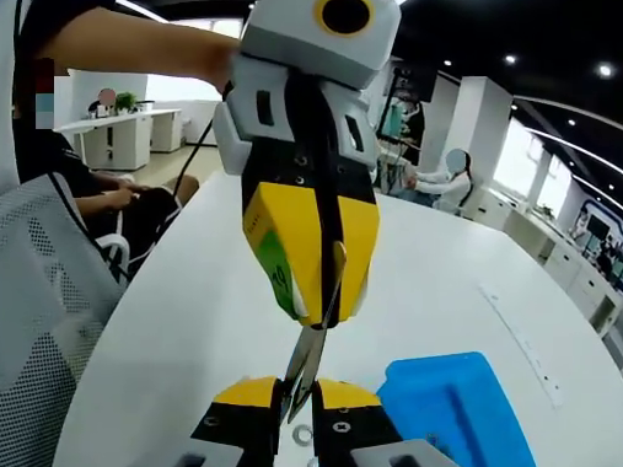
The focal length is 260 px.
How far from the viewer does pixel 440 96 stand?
3808mm

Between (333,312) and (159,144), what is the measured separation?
439.6 cm

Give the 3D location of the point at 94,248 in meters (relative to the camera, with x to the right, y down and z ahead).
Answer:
(-0.227, 0.009, 0.203)

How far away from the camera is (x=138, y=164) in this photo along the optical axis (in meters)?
2.759

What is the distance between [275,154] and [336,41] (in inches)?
3.01

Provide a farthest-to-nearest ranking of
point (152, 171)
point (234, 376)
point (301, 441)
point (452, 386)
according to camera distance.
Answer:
point (152, 171) > point (452, 386) > point (234, 376) > point (301, 441)

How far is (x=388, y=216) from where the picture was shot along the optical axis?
63.7cm

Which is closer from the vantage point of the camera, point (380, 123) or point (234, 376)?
point (234, 376)

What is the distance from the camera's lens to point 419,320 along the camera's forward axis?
0.308 m

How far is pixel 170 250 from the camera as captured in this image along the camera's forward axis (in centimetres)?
31.9

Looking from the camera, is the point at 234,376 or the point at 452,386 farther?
the point at 452,386

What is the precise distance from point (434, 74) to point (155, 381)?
206.4 centimetres

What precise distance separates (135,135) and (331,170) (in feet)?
11.422

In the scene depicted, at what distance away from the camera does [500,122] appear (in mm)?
3198

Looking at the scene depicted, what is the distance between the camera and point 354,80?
0.131 metres

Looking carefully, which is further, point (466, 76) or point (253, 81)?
point (466, 76)

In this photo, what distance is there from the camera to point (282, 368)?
0.683 feet

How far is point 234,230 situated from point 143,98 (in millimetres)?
4917

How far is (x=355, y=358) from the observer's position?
0.771ft

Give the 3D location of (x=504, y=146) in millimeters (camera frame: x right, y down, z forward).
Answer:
(3464, -1670, 3551)

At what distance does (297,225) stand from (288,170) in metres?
0.022

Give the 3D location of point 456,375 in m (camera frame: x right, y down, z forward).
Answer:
(0.151, 0.139, 0.206)

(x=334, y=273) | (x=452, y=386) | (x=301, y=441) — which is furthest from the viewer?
(x=452, y=386)
